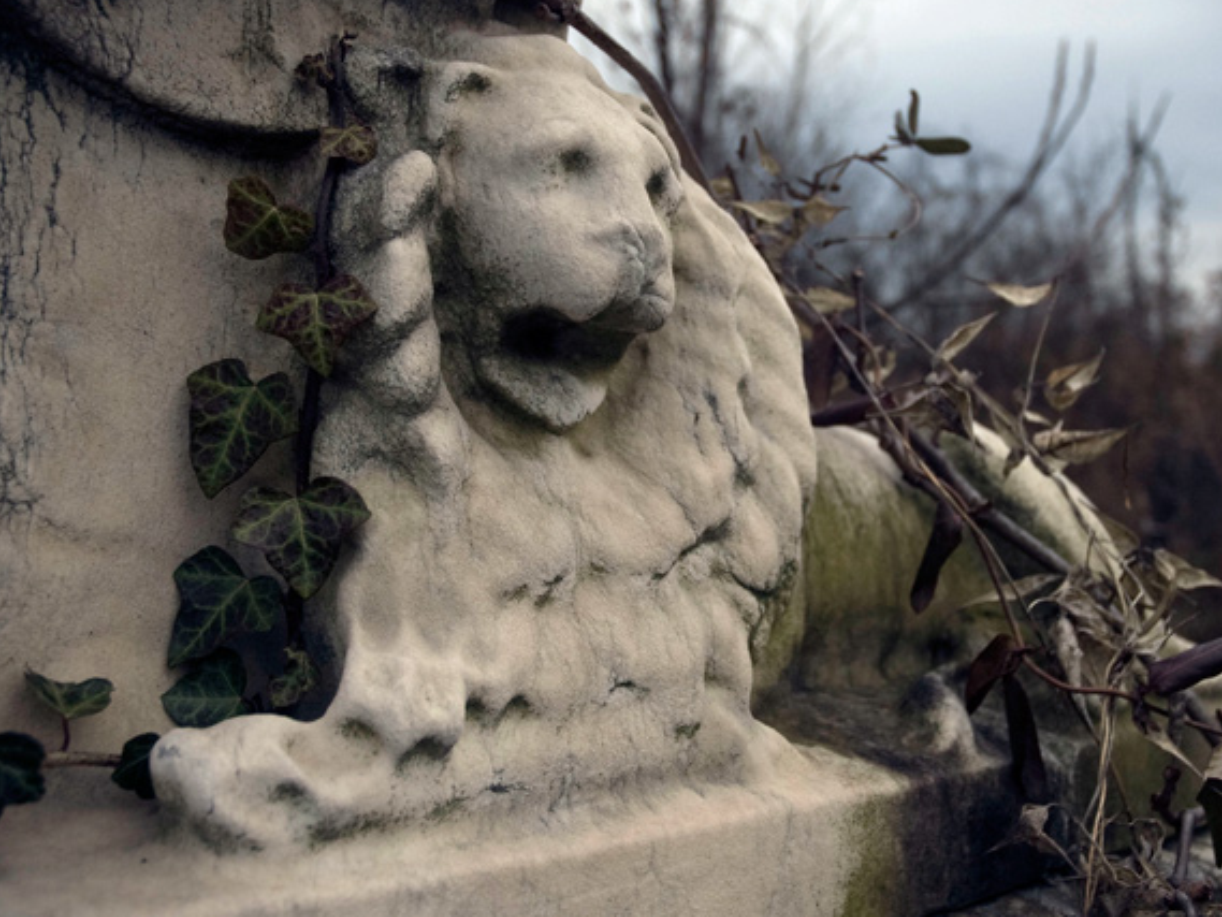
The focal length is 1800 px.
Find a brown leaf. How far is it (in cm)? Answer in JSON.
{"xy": [1208, 660], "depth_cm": 80.0}
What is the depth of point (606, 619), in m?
0.754
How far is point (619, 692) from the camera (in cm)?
74.6
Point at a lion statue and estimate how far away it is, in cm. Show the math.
Pixel: (533, 469)
Edge pixels: (469, 804), (598, 76)
Size in the image = √((598 − 469)² + (804 − 76)²) = 739 px
Actual size ≈ 30.6 cm
Depth = focal length × actual size ÷ size in the image = 1800 × 30.6 ÷ 739 = 74.5 cm
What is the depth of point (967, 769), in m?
0.863
